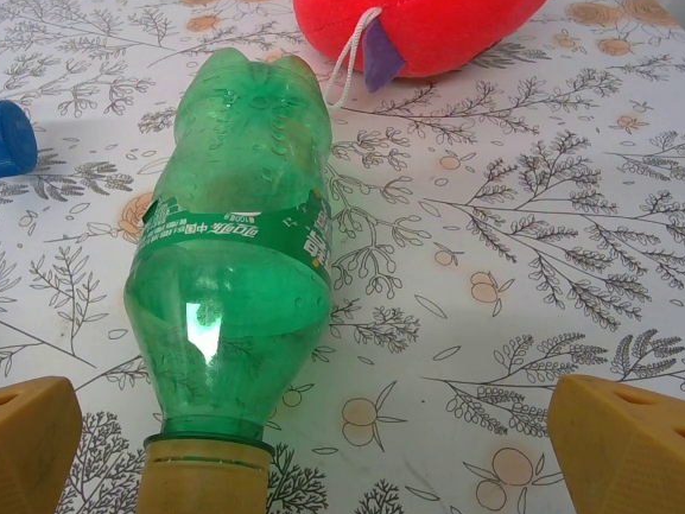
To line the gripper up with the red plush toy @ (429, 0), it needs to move 48 mm right.
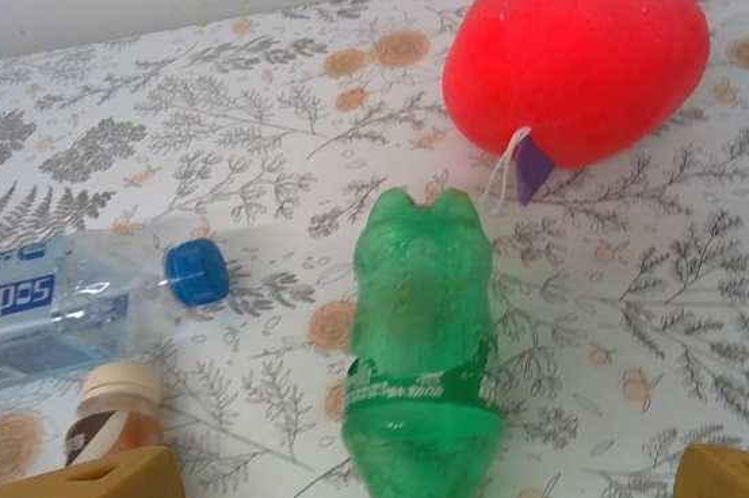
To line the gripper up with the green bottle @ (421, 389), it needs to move 2 mm left.
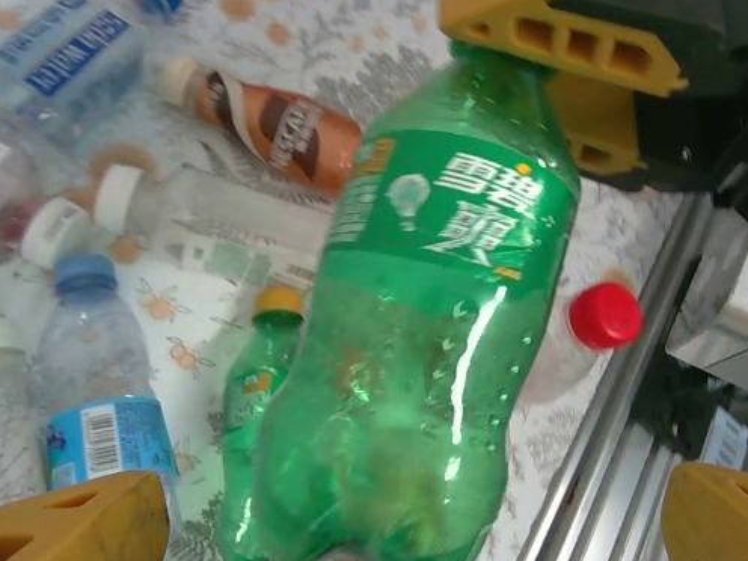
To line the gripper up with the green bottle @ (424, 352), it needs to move 2 mm right.
